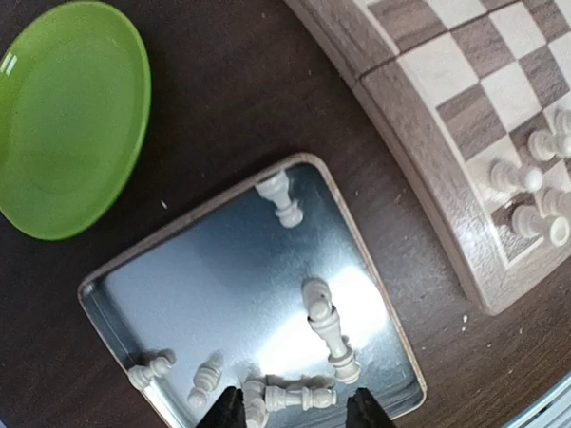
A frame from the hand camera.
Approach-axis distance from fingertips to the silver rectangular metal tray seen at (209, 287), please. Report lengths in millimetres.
85 mm more.

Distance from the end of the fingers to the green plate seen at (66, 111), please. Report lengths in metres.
Approximately 0.205 m.

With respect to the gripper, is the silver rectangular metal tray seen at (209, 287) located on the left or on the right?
Left, judging by the image.

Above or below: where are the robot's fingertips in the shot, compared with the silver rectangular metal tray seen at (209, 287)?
The robot's fingertips appear below the silver rectangular metal tray seen at (209, 287) in the shot.

